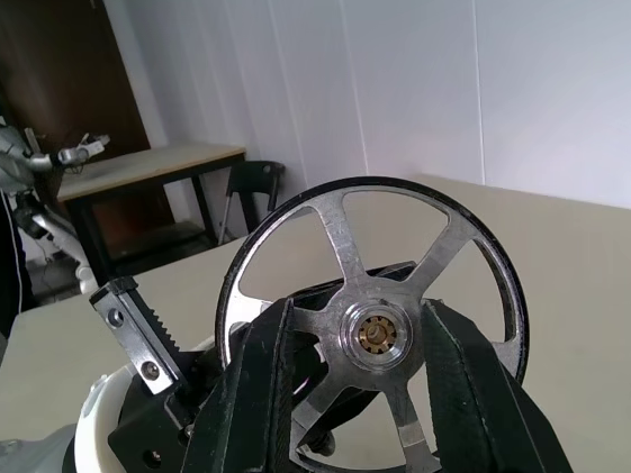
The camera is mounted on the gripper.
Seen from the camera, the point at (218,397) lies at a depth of 70 millimeters.
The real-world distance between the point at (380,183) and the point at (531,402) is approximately 57 millimeters.
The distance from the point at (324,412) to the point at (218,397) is 50 millimeters.
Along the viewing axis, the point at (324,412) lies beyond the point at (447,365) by 29 millimeters.
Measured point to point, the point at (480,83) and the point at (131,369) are 778 millimeters apart.
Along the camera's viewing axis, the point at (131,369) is 155 millimeters out.
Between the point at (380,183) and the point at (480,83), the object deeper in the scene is the point at (480,83).
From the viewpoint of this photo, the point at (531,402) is 70 millimeters away.
